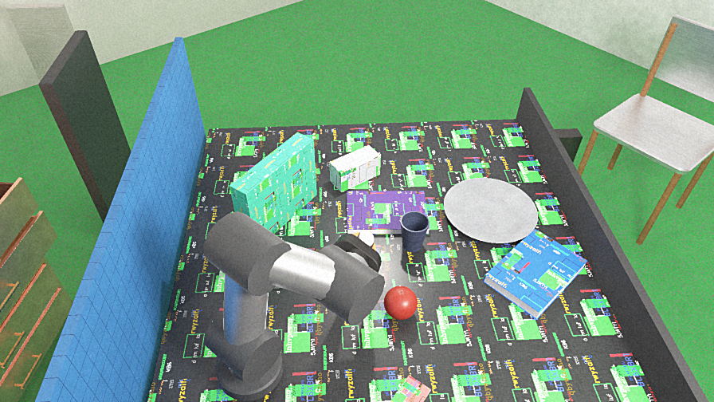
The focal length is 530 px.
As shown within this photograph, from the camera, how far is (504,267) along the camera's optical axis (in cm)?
127.9

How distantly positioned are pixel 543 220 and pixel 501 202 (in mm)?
121

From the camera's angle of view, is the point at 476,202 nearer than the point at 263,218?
No

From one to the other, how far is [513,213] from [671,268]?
4.425 feet

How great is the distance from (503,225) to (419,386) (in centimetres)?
52.8

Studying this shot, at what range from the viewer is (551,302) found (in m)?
1.237

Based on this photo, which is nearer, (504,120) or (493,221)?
(493,221)

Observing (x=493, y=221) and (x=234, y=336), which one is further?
(x=493, y=221)

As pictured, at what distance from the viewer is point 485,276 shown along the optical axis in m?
1.268

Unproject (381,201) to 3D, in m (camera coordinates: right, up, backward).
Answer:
(0.067, -0.001, -1.454)

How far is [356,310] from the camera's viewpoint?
2.989 feet

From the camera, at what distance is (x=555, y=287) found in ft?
4.060

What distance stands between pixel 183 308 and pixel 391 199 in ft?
2.001

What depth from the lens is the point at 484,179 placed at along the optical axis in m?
1.520

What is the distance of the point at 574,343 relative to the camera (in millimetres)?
1161

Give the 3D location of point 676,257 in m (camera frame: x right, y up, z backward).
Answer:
(1.452, -0.256, -2.391)

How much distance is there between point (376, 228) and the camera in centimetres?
138.0
